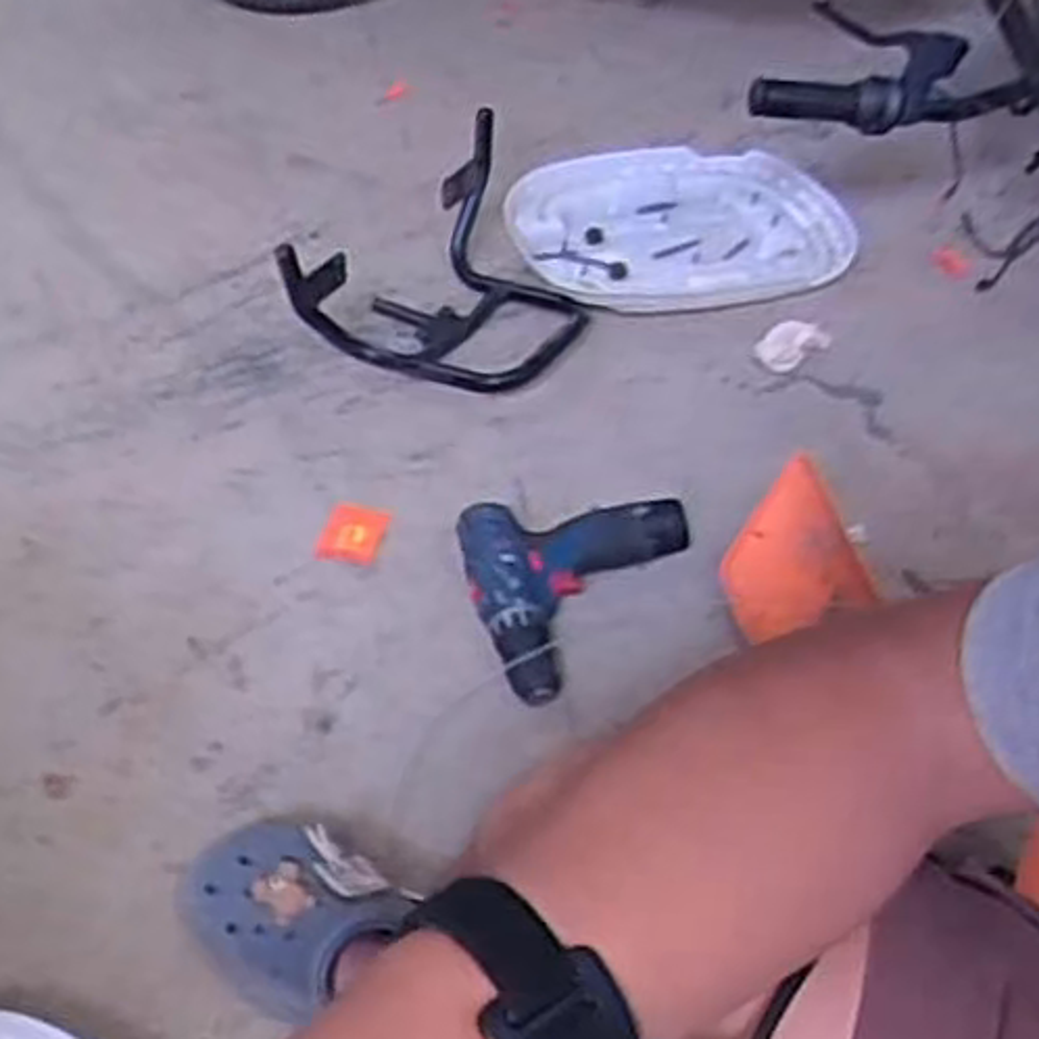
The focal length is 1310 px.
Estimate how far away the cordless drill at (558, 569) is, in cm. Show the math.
Opposite edges: (458, 542), (690, 542)
Actual size ≈ 18.8 cm
Apparent size = 690 - 458 = 232 px
Distance = focal length * actual size / apparent size = 1310 * 18.8 / 232 = 106.2 cm
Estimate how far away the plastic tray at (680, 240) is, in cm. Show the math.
Opposite edges: (510, 240), (848, 212)
Actual size ≈ 37.5 cm
Apparent size = sqrt((848 - 510)^2 + (240 - 212)^2) = 339 px
Distance = focal length * actual size / apparent size = 1310 * 37.5 / 339 = 144.9 cm
